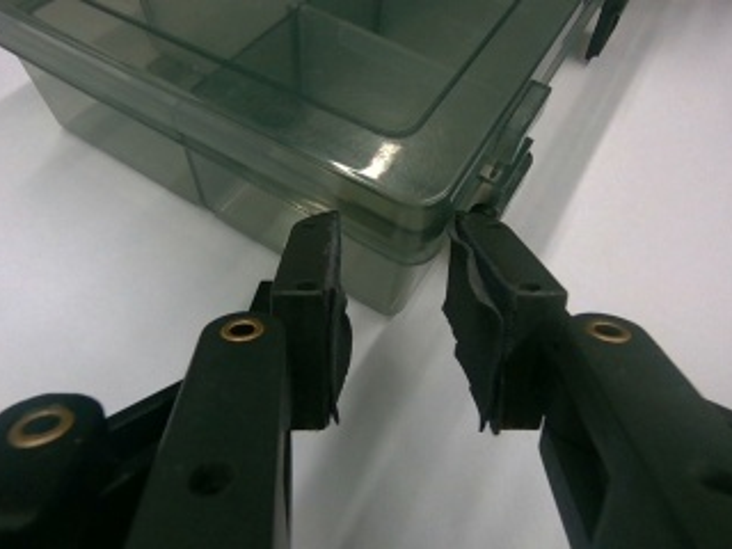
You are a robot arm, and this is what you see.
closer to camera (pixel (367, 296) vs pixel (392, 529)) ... pixel (392, 529)
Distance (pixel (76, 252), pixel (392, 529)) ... 11.0 cm
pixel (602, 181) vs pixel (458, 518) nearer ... pixel (458, 518)
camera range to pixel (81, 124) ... 14.8 cm
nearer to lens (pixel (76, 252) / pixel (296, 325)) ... pixel (296, 325)
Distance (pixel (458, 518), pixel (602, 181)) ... 11.8 cm
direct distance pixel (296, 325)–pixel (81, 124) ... 12.0 cm
